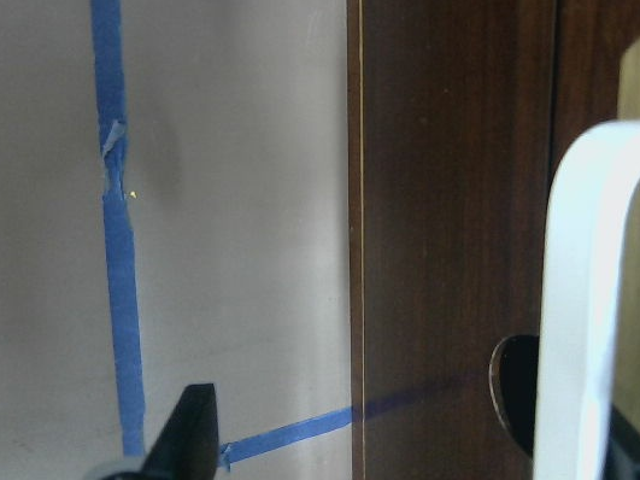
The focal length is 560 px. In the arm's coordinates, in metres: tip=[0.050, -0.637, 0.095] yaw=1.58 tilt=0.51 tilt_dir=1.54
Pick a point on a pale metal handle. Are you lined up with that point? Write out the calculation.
Pale metal handle: at (589, 299)
Where the gripper would land: (259, 298)
Error right in the image ≈ 0.009 m
Error up in the image ≈ 0.042 m
Image right, in the arm's axes = (cos(yaw), sin(yaw)) = (cos(1.58), sin(1.58)) = (-0.009, 1.000)
Image up, in the arm's axes = (-sin(yaw), cos(yaw)) = (-1.000, -0.009)
Move = error right × image right + error up × image up = 0.009 × (-0.009, 1.000) + 0.042 × (-1.000, -0.009) = (-0.042, 0.009) m
Goal = tip + move = (0.050, -0.637) + (-0.042, 0.009) = (0.008, -0.628) m
Distance to move = √((-0.042)² + 0.009²) = 0.043 m
Lined up (within 0.02 m)? 0.043 ≥ 0.02, so no
